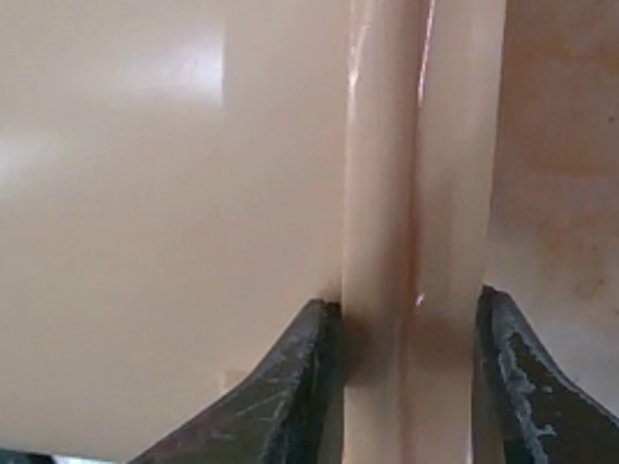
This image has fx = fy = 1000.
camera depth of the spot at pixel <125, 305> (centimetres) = 16
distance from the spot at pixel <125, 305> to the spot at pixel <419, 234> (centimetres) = 5
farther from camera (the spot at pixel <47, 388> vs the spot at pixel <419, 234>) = spot at pixel <47, 388>
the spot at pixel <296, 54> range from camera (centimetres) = 14
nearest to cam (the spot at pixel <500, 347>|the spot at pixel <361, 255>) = spot at pixel <500, 347>
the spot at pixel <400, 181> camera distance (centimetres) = 13
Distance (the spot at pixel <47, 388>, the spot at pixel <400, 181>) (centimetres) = 8
